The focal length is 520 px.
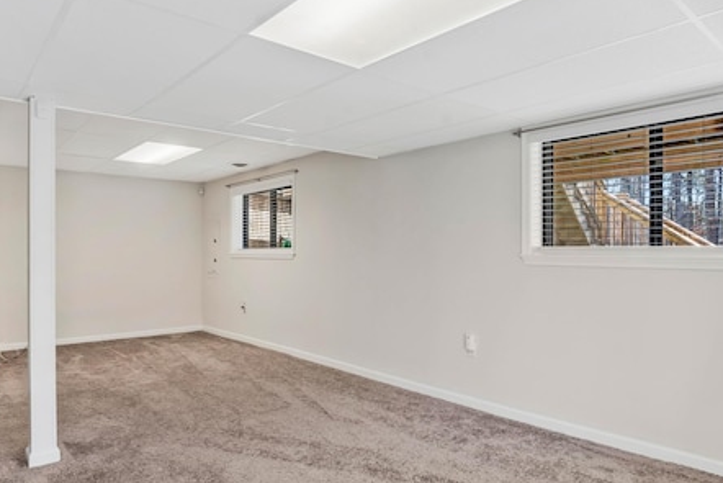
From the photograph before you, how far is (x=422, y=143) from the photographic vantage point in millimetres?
4257

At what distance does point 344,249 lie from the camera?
5.25 meters

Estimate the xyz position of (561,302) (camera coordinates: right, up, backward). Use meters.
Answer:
(1.37, -0.42, -3.57)

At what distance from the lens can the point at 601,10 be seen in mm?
2002

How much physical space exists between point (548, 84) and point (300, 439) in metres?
2.58

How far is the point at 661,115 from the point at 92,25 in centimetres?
301

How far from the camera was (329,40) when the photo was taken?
2409 mm

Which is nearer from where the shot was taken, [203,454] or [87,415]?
[203,454]

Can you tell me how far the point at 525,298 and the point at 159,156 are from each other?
406 centimetres

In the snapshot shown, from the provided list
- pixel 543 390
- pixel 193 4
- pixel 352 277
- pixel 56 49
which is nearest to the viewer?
pixel 193 4

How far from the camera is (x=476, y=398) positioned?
4.05m

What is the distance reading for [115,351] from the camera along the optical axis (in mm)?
6148

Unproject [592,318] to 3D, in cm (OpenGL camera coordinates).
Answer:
(151, -51, -342)

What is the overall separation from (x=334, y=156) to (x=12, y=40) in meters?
3.41

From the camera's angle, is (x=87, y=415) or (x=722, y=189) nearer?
(x=722, y=189)

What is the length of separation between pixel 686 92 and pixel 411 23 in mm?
1773

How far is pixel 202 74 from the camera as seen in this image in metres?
2.67

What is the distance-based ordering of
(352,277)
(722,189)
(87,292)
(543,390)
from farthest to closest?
1. (87,292)
2. (352,277)
3. (543,390)
4. (722,189)

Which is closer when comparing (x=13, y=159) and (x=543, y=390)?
(x=543, y=390)

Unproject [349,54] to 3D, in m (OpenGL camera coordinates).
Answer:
(-0.06, 0.87, -2.50)

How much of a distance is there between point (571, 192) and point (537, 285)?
687 millimetres

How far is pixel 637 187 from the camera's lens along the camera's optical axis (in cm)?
334

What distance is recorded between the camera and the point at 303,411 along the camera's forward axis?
12.8ft
